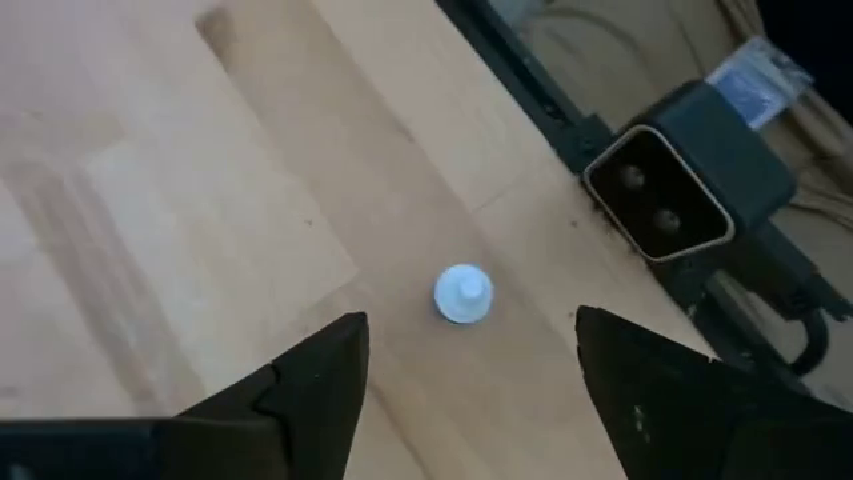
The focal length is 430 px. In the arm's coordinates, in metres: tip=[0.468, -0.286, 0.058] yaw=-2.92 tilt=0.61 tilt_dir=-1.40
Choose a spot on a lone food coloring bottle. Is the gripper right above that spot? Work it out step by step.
Lone food coloring bottle: at (463, 294)
Where the gripper would land: (461, 326)
Error right in the image ~ -0.001 m
Error up in the image ~ 0.007 m
Image right, in the arm's axes = (cos(yaw), sin(yaw)) = (cos(-2.92), sin(-2.92)) = (-0.976, -0.220)
Image up, in the arm's axes = (-sin(yaw), cos(yaw)) = (0.220, -0.976)
Move = error right * image right + error up * image up = -0.001 * (-0.976, -0.220) + 0.007 * (0.220, -0.976) = (0.003, -0.007) m
Target = tip + move = (0.468, -0.286) + (0.003, -0.007) = (0.471, -0.293) m
Length of the move = sqrt(0.003**2 + (-0.007)**2) = 0.008 m
Lined up (within 0.02 m)? 0.008 < 0.02, so yes
